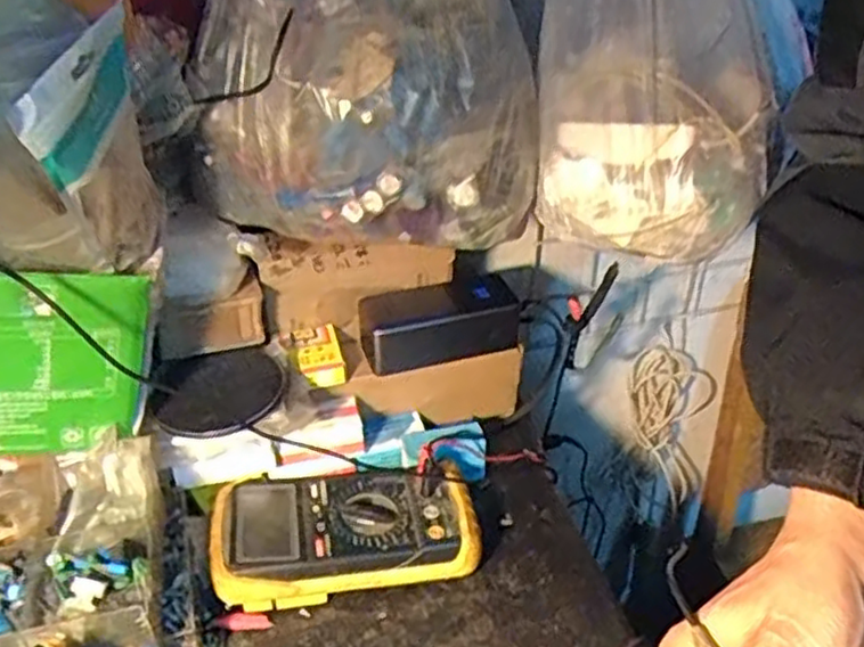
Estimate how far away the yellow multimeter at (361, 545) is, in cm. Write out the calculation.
Endpoints: (207, 552), (479, 524)
Real size ≈ 20.3 cm
Size in the image = √((479 - 207)² + (552 - 524)²) = 273 px
Focal length ≈ 790 px
Distance from the camera = focal length × real size / size in the image = 790 × 20.3 / 273 = 58.7 cm
